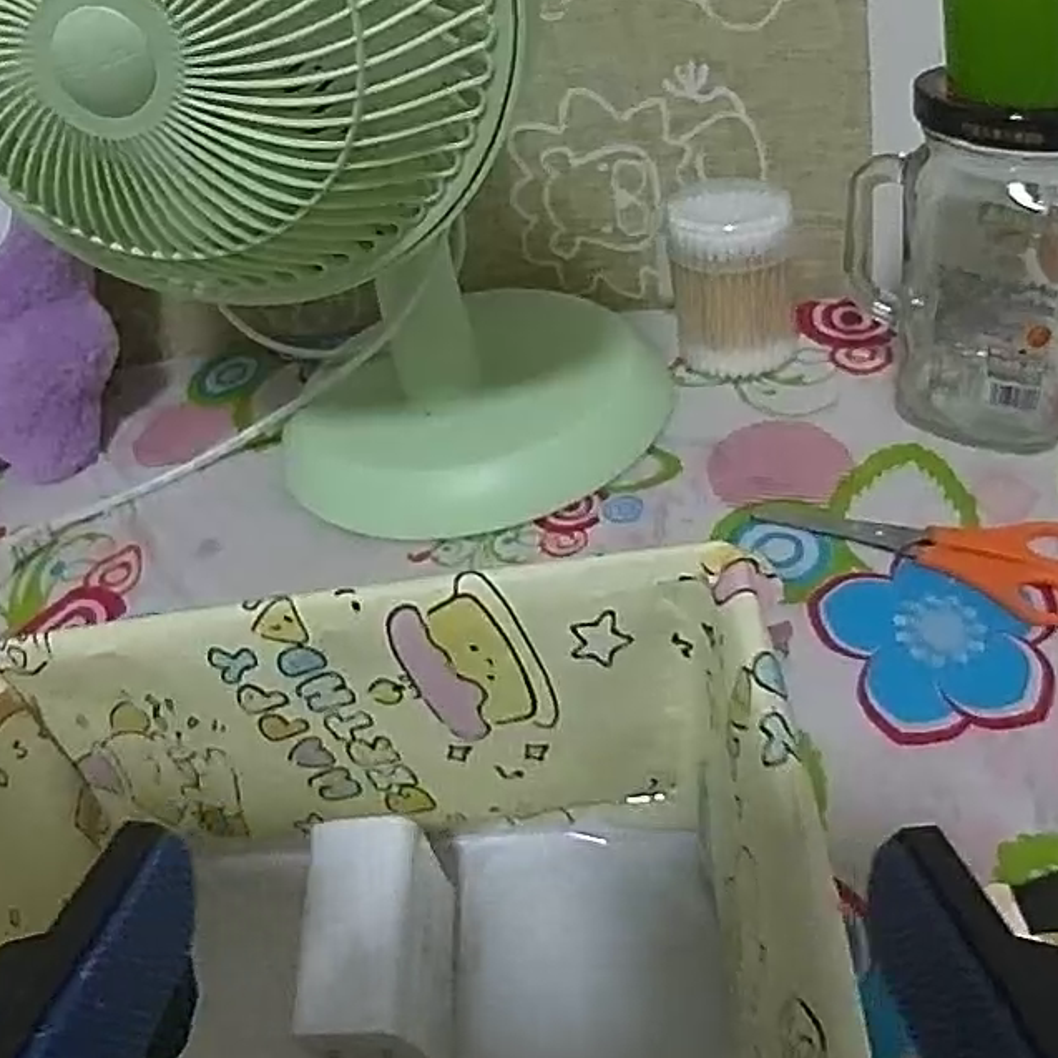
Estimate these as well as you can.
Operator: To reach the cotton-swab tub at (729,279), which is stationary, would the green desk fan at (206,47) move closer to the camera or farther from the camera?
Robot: farther
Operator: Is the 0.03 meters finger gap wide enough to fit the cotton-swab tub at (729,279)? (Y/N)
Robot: N
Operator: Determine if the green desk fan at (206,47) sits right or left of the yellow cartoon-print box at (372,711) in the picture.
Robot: left
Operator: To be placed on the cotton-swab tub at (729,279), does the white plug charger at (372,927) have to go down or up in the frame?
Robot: up
